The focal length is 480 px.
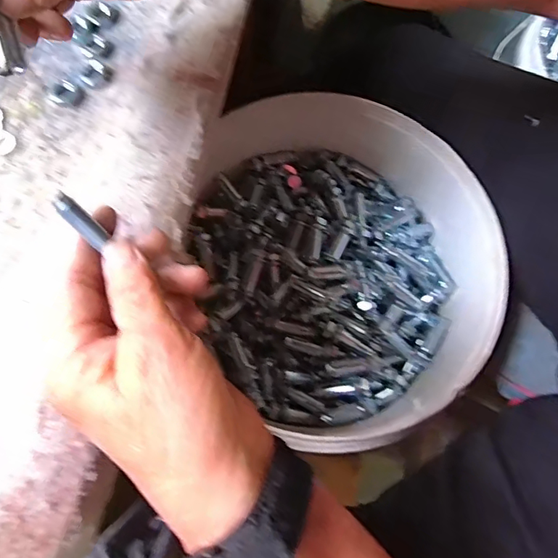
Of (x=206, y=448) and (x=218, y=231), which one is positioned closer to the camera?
(x=206, y=448)

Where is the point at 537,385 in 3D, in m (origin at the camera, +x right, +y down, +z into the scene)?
(0.216, 0.087, 0.445)

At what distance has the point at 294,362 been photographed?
48.2 centimetres

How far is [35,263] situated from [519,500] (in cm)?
31.1

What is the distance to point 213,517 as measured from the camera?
0.573 feet

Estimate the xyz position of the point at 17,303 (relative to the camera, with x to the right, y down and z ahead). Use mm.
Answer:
(-135, 12, 242)

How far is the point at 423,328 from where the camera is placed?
1.675 ft

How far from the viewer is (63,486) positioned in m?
0.230

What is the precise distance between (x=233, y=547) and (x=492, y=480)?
22.1 cm

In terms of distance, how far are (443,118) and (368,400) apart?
0.273m

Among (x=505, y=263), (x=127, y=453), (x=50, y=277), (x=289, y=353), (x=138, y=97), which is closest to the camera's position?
(x=127, y=453)

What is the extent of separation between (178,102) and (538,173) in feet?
1.131

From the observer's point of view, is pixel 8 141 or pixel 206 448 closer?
pixel 206 448

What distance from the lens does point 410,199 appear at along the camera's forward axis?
0.535 meters

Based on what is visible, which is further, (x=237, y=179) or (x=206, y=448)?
(x=237, y=179)

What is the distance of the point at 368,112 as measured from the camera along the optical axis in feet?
1.524

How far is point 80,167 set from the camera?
10.43 inches

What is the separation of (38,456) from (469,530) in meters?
0.239

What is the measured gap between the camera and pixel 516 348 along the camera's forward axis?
449mm

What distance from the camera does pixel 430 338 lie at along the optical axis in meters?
0.495

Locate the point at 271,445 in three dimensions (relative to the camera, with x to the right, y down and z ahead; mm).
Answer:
(-4, 67, 207)

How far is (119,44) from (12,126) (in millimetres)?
85

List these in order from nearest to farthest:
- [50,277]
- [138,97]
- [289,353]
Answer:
[50,277] → [138,97] → [289,353]
